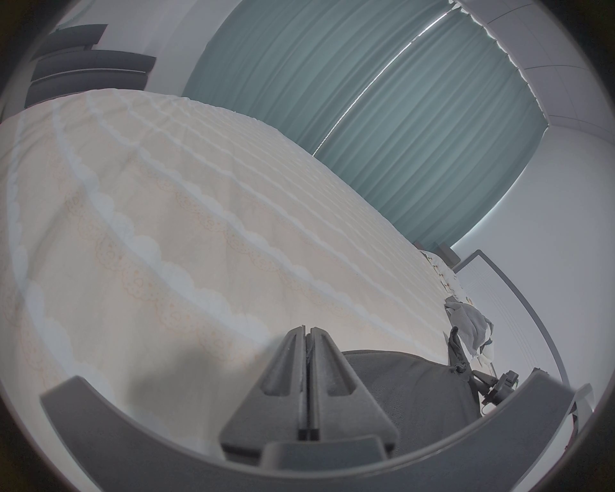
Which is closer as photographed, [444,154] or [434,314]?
[434,314]

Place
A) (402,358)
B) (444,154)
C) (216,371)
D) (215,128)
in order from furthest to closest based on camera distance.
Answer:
1. (444,154)
2. (215,128)
3. (402,358)
4. (216,371)

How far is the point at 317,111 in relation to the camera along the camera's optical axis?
3.843 ft

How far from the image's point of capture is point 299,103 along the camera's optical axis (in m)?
1.160

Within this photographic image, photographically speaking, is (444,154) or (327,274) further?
(444,154)

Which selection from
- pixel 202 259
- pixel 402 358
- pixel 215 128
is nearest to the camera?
pixel 202 259

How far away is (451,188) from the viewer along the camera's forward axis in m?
1.212

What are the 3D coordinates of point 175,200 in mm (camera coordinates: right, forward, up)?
(-116, 120, 40)

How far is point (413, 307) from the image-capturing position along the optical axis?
305 mm

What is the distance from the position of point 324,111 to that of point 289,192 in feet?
4.508

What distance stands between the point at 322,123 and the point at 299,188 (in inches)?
50.80

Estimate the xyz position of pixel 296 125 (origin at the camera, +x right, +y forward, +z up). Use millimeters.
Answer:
(-91, 1263, 1068)

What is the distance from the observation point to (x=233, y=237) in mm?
138

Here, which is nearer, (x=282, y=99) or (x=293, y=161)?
(x=293, y=161)

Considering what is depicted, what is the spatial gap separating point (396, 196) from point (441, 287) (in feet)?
3.002

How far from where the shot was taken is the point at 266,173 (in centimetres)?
28.3

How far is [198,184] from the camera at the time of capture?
15.2 centimetres

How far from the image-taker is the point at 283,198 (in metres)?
0.256

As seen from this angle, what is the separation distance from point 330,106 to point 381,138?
509 mm

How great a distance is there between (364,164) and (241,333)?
61.35 inches

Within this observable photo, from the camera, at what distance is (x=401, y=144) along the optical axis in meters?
1.163

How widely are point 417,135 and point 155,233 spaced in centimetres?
171.6

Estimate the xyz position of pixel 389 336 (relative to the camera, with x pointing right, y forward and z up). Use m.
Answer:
(0.104, 0.183, -0.115)
